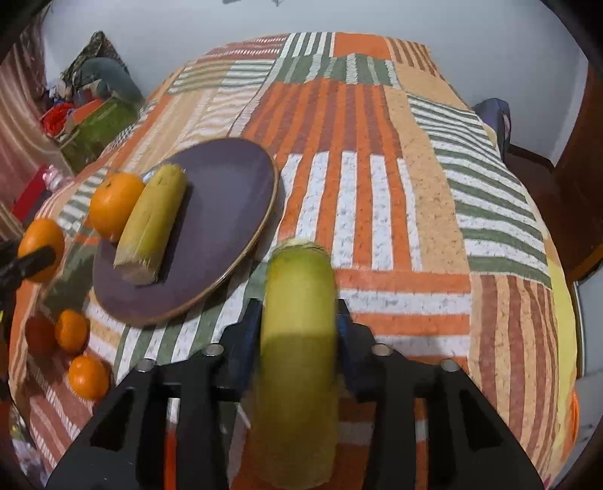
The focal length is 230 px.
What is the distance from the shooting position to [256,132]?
0.762 feet

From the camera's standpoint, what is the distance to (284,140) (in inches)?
8.44

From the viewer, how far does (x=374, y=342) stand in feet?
0.270

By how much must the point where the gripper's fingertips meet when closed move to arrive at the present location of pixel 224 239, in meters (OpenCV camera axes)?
(-0.047, -0.044, 0.018)

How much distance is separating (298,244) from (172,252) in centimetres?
10.4

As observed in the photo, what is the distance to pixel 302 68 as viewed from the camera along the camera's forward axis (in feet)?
0.988

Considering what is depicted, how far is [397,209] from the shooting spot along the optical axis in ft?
0.478

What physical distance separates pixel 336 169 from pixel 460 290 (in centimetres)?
12.6

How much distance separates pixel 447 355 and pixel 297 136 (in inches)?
8.77

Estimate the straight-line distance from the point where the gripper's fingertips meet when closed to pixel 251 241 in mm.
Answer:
49

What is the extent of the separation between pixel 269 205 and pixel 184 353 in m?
0.103

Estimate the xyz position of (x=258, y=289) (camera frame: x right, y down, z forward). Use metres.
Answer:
(-0.021, 0.023, 0.132)

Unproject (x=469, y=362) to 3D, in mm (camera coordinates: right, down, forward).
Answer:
(95, 61, 89)

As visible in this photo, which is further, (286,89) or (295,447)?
(286,89)

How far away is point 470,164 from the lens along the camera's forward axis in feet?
0.544

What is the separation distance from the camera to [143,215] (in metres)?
0.143

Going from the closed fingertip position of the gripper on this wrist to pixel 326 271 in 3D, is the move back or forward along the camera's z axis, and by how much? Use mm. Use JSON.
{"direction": "back", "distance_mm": 21}

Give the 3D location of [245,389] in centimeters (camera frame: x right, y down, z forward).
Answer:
(-1.7, 4.7, 6.8)

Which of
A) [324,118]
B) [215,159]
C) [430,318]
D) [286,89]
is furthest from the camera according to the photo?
[286,89]

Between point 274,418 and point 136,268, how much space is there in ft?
0.417

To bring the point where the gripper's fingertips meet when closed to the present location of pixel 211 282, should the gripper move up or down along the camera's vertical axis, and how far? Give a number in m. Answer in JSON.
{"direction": "up", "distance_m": 0.019}

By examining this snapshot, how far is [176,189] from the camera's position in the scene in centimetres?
17.0

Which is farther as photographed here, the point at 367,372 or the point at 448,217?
the point at 448,217

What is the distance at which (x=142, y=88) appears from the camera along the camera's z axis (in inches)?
38.95

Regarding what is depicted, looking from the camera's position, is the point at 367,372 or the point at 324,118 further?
the point at 324,118

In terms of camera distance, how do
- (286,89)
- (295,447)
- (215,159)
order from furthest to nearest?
(286,89)
(215,159)
(295,447)

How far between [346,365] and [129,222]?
0.166 m
